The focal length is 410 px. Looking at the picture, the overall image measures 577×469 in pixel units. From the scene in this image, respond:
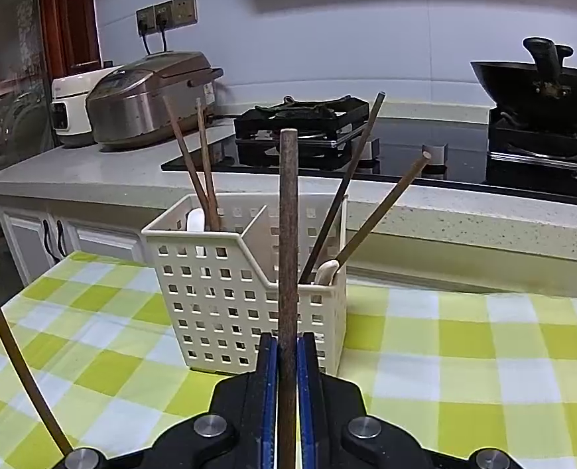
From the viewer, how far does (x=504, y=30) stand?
76.4 cm

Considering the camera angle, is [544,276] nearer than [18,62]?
Yes

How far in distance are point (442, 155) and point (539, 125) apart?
20.1 cm

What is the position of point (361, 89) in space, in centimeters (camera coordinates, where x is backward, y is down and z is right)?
(-99.2, -37.2, 18.7)

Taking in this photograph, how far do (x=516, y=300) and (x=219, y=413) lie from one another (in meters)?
0.428

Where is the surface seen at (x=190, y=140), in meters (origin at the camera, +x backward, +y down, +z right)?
(-0.899, -0.214, -0.224)

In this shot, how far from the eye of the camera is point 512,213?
0.395m

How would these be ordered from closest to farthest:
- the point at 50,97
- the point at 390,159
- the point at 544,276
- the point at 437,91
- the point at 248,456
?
the point at 248,456 < the point at 544,276 < the point at 390,159 < the point at 437,91 < the point at 50,97

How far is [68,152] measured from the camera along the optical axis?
108.7 centimetres

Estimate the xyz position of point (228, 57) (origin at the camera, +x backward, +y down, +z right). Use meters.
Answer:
(-1.119, -0.522, -0.176)

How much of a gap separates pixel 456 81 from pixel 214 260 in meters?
0.830

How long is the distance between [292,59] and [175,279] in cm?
88.9

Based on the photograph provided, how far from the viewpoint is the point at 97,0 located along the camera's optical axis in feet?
4.045

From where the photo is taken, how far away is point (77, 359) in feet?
1.269

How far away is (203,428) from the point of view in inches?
3.00

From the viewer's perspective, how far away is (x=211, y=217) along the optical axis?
0.358 meters

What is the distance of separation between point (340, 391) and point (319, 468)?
0.027m

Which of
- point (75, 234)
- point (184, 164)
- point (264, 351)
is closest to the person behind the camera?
point (264, 351)

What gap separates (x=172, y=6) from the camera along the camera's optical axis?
1.119 metres

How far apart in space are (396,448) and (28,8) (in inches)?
67.10

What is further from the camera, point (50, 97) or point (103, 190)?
point (50, 97)

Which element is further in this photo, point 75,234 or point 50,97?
point 50,97

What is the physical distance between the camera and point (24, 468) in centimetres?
25.1
